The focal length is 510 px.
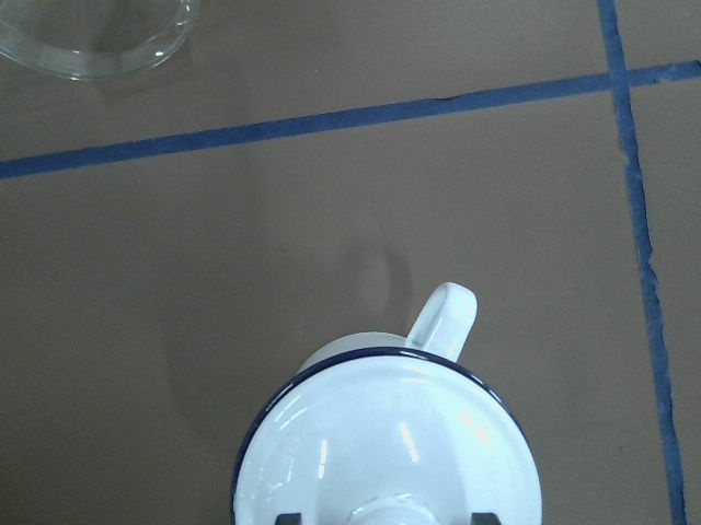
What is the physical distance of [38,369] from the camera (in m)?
0.28

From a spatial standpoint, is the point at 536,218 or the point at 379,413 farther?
the point at 536,218

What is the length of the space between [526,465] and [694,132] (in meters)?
0.22

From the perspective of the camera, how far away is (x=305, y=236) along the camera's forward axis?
0.28 metres

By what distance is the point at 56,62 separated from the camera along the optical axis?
0.28 metres

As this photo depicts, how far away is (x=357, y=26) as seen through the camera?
0.28 meters

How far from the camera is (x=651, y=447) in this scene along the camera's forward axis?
0.28m

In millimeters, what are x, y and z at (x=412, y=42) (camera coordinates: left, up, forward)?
(-34, 124, 282)

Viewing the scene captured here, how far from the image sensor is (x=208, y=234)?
28.2 cm

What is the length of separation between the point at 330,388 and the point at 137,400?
159 mm

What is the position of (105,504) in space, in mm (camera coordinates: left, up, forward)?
(136, -134, 282)

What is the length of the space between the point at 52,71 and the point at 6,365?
0.546ft

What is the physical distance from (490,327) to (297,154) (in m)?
0.14

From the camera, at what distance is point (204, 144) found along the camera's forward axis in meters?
0.28

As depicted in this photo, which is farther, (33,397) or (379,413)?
(33,397)

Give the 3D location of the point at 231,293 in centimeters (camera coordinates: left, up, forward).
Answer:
(6.6, -1.6, 28.2)

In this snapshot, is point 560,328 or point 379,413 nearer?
point 379,413

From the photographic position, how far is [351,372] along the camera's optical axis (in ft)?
0.57

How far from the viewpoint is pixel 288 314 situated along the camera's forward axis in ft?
0.93

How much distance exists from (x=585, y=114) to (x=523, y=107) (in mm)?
35

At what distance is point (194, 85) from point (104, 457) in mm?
213
